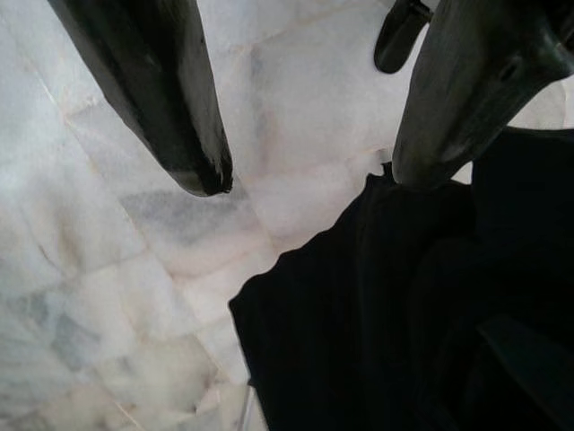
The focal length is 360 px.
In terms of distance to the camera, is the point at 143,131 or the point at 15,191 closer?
the point at 143,131

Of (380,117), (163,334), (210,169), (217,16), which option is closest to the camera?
(210,169)

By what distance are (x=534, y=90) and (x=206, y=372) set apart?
1084 millimetres

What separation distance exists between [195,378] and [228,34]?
87.7cm

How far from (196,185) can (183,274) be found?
31.51 inches

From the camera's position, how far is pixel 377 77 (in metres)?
0.692

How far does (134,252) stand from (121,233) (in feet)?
0.175

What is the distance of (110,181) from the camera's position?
71.2cm

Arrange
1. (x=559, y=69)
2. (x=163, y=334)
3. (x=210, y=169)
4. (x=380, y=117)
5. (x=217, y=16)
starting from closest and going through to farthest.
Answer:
(x=559, y=69) → (x=210, y=169) → (x=217, y=16) → (x=380, y=117) → (x=163, y=334)

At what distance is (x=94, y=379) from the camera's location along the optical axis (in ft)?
3.087

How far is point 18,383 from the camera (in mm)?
900

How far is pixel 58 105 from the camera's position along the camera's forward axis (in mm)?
633

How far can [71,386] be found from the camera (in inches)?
36.88

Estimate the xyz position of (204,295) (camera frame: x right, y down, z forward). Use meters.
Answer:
(-0.208, 0.185, 0.884)

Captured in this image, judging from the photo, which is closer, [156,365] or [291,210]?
[291,210]

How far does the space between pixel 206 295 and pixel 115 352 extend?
0.288 meters

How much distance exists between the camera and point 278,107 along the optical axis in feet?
2.285

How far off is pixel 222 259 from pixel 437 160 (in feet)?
2.608

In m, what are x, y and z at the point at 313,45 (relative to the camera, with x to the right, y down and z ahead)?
(0.045, -0.316, 0.644)

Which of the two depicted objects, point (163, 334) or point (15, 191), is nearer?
point (15, 191)

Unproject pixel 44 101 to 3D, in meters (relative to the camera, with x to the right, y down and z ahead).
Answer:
(-0.431, -0.211, 0.626)

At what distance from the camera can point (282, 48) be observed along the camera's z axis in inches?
25.18

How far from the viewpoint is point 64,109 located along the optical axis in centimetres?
63.9
